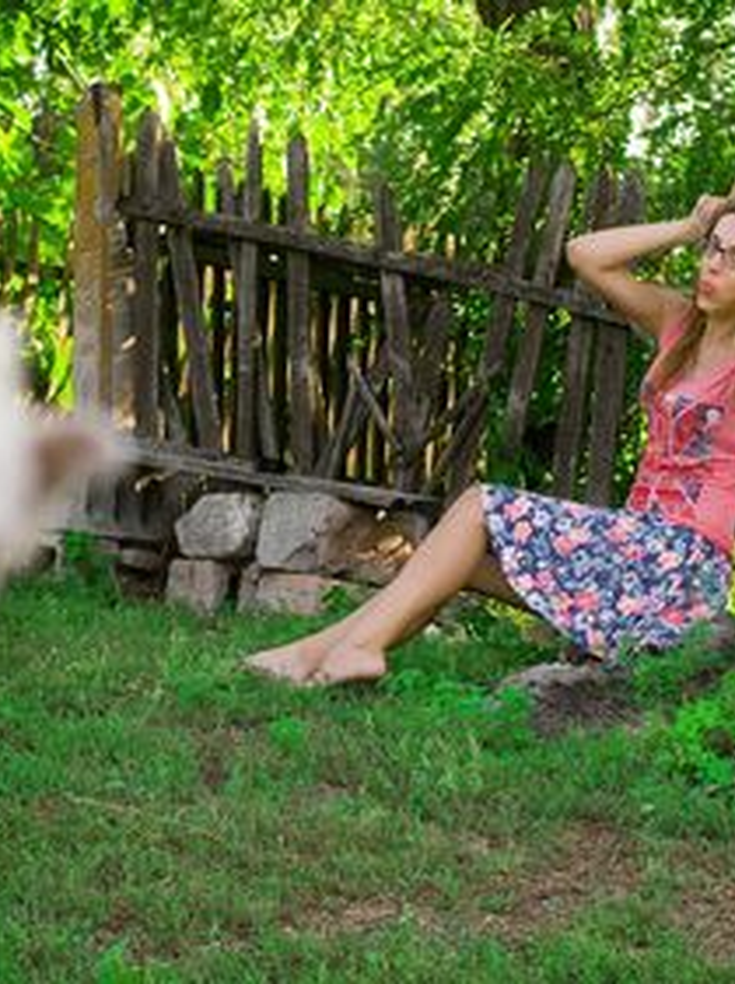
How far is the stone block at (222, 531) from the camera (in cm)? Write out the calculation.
Endpoints: (174, 526), (258, 526)
Actual size ≈ 37.5 cm
Size in the image = 258 - 174 = 84 px
Focal length ≈ 2170 px
Depth = focal length * actual size / size in the image = 2170 * 37.5 / 84 = 968.8 cm
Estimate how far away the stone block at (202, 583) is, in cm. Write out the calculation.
Endpoints: (164, 587), (231, 587)
Actual size ≈ 30.1 cm
Size in the image = 231 - 164 = 67 px
Depth = focal length * actual size / size in the image = 2170 * 30.1 / 67 = 974.9 cm
